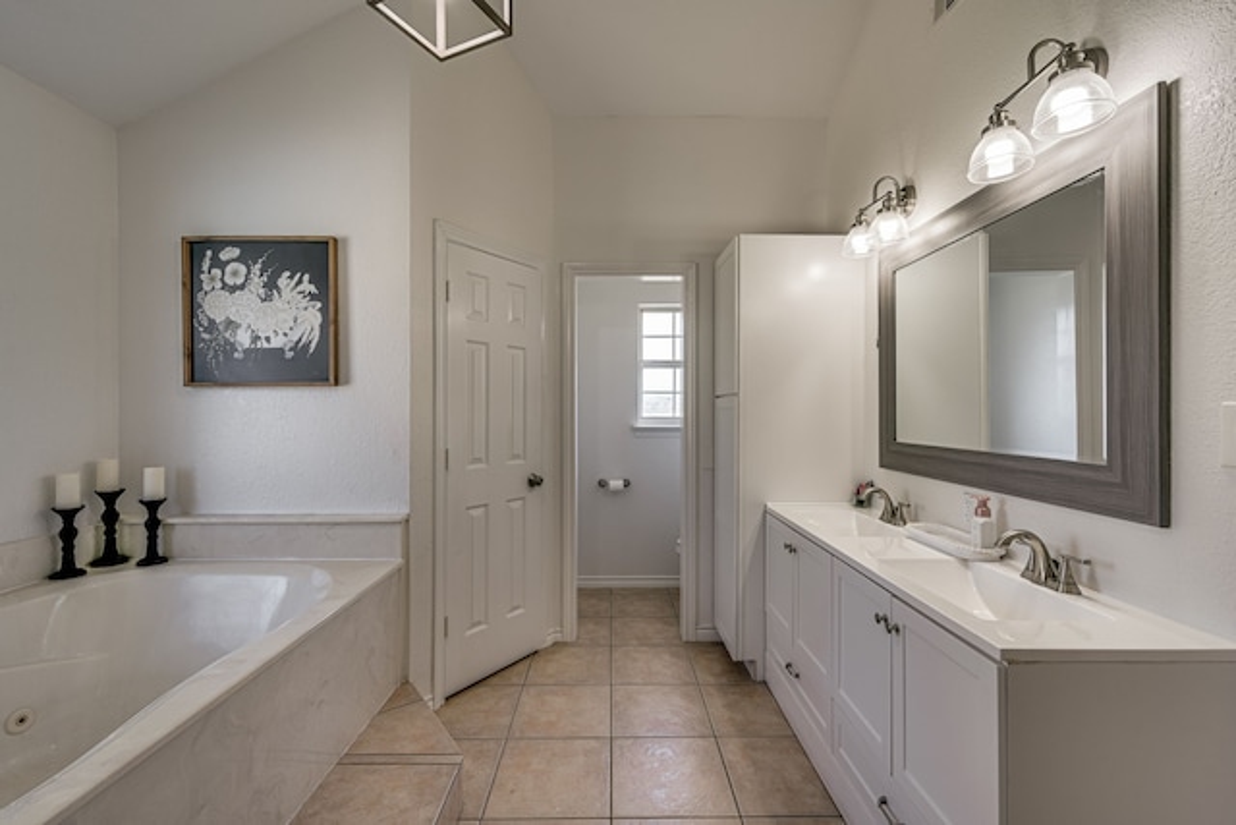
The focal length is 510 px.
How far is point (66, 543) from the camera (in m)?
1.805
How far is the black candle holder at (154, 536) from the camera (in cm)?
193.8
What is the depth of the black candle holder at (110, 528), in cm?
192.3
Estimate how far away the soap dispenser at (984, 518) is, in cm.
148.1
